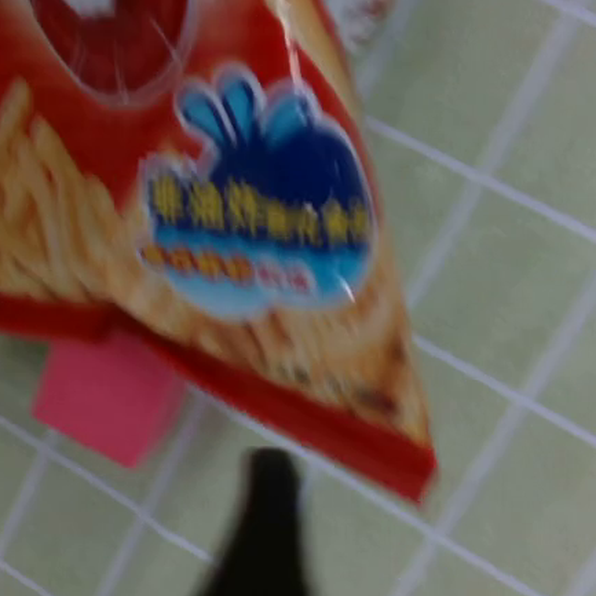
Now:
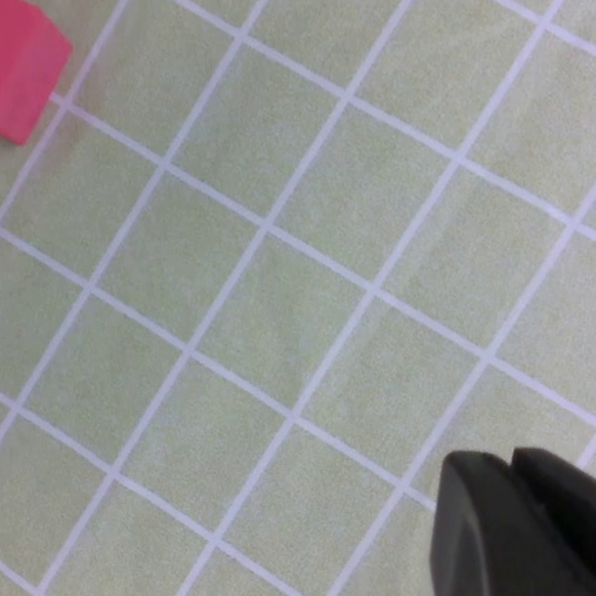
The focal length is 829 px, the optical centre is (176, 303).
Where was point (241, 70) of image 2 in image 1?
hidden
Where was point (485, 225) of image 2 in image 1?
out of view
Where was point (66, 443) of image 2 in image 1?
out of view
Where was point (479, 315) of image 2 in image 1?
out of view
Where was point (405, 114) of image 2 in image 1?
[589, 422]
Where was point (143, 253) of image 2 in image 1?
hidden
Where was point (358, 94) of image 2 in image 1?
[533, 396]
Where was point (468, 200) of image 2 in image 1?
out of view
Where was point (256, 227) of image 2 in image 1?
[420, 531]
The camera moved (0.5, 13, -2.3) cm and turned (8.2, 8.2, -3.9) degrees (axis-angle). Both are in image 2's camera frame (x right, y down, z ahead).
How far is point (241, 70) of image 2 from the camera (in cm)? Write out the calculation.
Same point in image 1: hidden, so can't triangulate
Depth: about 26.7 cm
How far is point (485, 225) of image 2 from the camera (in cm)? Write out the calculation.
Same point in image 1: out of view, so can't triangulate
Depth: about 25.3 cm
